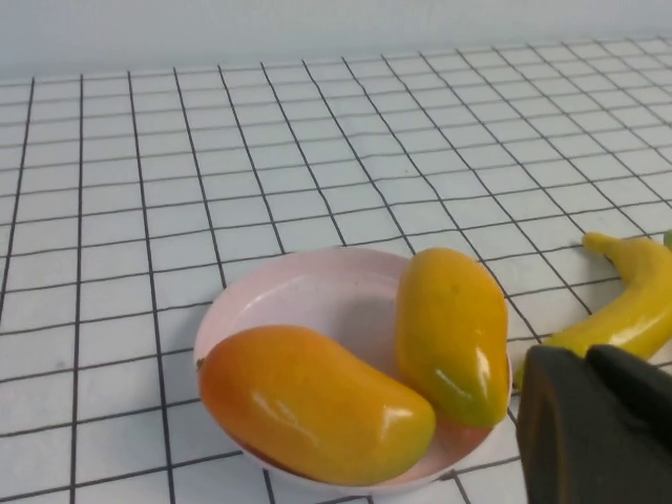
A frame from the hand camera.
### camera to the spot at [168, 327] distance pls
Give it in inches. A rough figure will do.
16 inches

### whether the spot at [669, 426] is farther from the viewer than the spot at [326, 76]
No

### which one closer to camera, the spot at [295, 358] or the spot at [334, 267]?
The spot at [295, 358]

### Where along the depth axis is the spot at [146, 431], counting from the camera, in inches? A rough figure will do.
14 inches

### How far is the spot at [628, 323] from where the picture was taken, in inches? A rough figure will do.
15 inches

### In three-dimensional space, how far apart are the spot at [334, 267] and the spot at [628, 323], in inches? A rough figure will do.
7 inches

